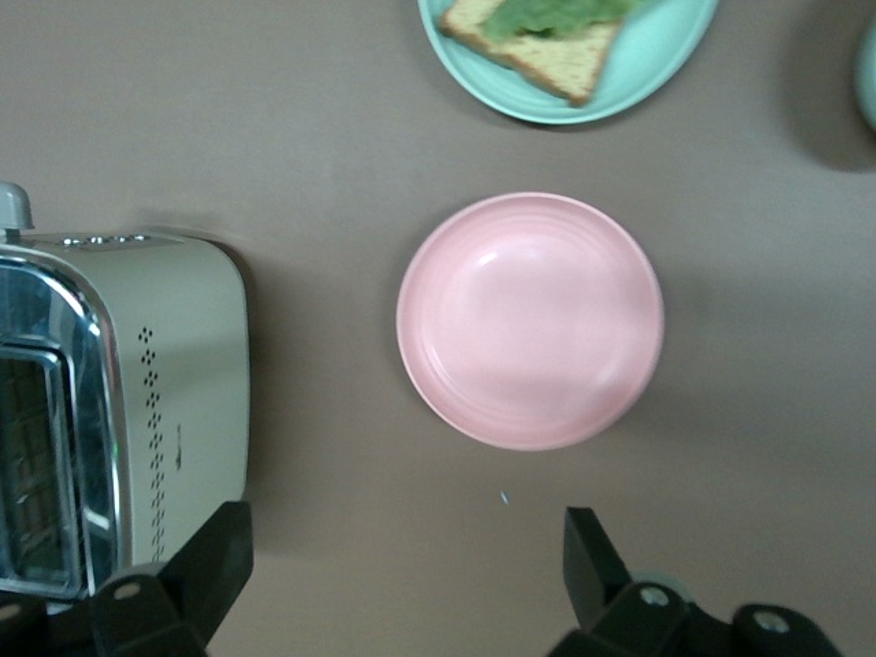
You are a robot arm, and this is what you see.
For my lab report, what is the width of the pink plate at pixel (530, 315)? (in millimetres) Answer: 204 millimetres
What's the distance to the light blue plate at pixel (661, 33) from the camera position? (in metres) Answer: 0.360 metres
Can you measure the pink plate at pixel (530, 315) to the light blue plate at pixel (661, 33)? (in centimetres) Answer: 21.7 centimetres
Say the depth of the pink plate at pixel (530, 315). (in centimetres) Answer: 42.4 centimetres
